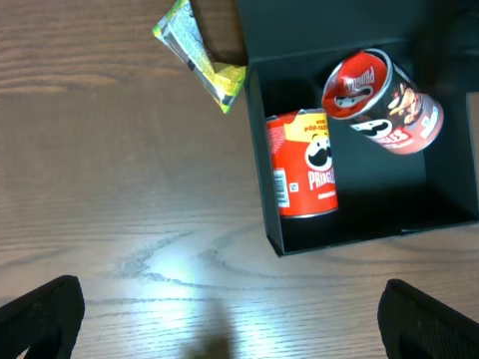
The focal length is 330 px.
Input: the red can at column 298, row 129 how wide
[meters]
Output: 0.057 m
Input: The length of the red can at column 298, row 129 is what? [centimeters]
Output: 10.1 cm
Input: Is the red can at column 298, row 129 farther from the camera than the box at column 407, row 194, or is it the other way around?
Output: the box
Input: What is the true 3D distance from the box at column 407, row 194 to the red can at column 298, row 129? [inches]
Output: 6.9 in
